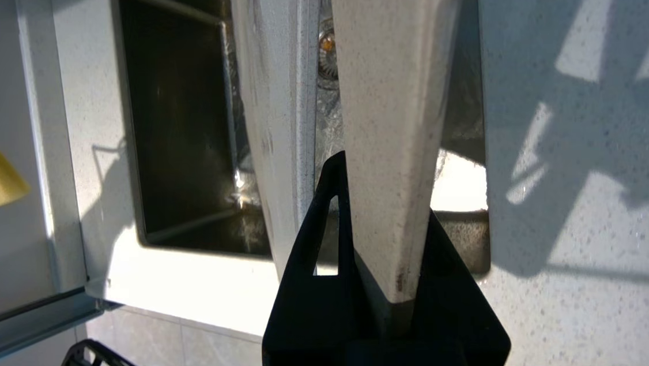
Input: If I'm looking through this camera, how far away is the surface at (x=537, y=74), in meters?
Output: ~0.295 meters.
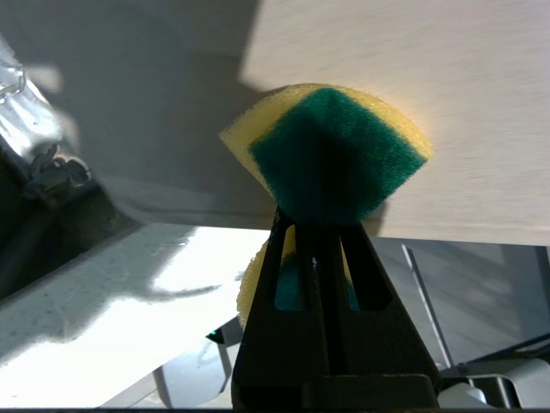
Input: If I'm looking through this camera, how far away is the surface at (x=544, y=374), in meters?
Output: ~0.378 meters.
